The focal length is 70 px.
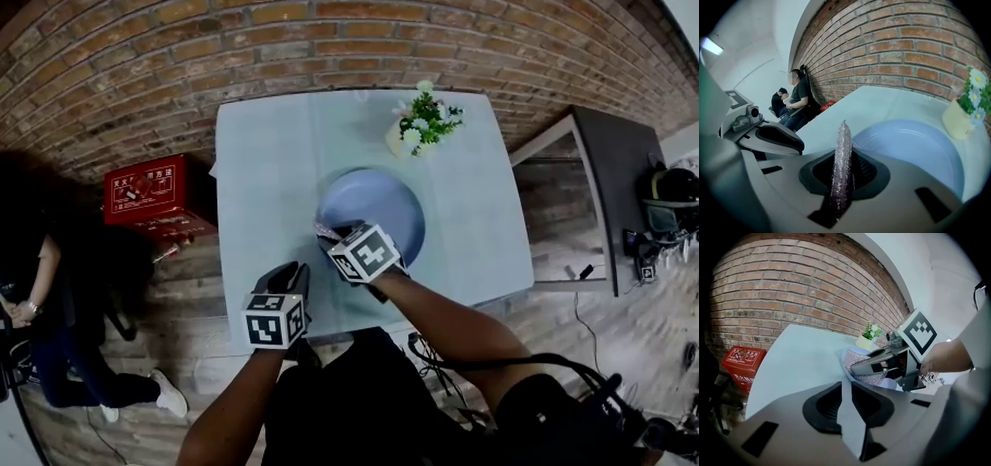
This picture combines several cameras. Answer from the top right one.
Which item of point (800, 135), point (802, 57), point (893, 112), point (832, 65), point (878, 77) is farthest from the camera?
point (802, 57)

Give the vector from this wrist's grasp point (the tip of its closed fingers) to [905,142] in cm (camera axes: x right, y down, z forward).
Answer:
(13.1, 0.4, 0.5)

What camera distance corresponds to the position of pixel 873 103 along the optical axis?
25.8 centimetres

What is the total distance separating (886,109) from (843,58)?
1.470ft

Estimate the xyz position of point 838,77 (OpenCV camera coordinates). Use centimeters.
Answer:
(-6.5, -33.0, 56.5)

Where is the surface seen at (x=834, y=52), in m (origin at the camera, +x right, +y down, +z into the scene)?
(-0.087, -0.475, 0.411)

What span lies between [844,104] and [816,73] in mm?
755

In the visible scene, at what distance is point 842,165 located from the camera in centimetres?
6.5

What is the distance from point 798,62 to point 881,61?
4.757ft

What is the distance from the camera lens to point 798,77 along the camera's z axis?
0.83 metres

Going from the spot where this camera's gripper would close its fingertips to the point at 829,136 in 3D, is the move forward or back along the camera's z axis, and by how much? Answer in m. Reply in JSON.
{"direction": "forward", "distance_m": 0.085}

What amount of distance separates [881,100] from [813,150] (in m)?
0.29

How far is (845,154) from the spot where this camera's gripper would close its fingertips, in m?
0.03

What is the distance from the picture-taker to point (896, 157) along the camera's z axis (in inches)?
4.01

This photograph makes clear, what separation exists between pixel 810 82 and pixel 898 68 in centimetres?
122.1

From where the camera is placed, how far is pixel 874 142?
0.435 feet

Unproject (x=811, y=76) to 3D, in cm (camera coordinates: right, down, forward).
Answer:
(-50.6, -57.9, 89.5)

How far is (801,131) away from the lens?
24.2 centimetres

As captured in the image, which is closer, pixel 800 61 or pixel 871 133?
pixel 871 133

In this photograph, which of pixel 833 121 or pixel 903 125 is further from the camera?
pixel 833 121

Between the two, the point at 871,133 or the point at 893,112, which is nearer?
the point at 871,133

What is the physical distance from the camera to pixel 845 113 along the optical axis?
0.845ft

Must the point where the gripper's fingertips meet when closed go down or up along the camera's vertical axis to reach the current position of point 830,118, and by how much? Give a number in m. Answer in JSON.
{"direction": "up", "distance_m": 0.037}

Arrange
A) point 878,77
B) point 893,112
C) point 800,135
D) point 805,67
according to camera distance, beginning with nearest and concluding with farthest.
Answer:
1. point 893,112
2. point 800,135
3. point 878,77
4. point 805,67

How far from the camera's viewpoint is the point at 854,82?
480 millimetres

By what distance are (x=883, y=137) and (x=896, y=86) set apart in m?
0.32

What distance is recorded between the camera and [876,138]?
13.5 cm
